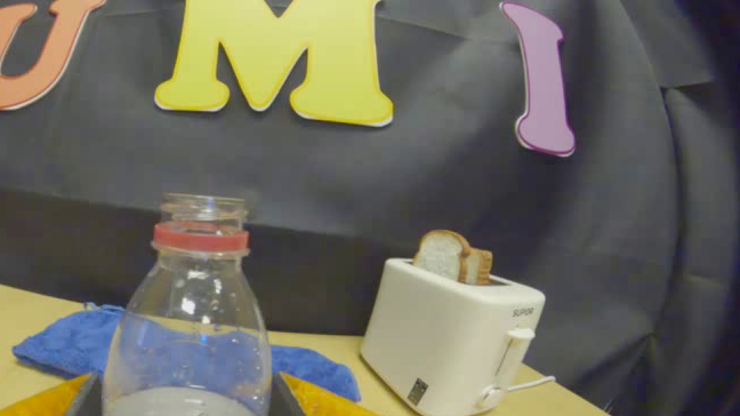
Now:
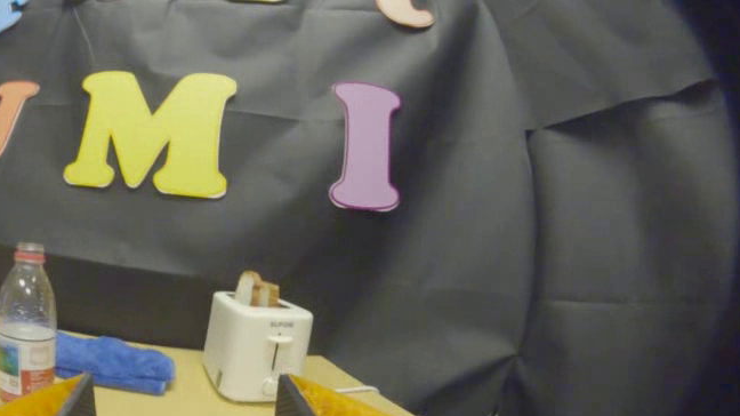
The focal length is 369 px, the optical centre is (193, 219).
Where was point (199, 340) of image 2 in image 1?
[356, 326]
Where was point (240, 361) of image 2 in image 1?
[461, 365]
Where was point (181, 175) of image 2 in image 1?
[328, 94]
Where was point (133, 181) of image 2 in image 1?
[259, 101]
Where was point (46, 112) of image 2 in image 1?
[120, 23]
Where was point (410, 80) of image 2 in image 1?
[560, 14]
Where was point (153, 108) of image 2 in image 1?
[277, 9]
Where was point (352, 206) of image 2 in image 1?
[537, 147]
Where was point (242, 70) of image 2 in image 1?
out of view
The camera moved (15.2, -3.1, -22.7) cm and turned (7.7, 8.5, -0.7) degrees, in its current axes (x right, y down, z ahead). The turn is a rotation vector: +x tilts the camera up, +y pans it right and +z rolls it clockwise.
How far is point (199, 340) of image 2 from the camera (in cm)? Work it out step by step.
In image 1: (356, 326)
Lens distortion: too large to triangulate
Depth by eye ≈ 75.1 cm
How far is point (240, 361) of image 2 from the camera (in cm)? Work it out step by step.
In image 1: (461, 365)
Lens distortion: too large to triangulate
Depth by eye ≈ 49.1 cm
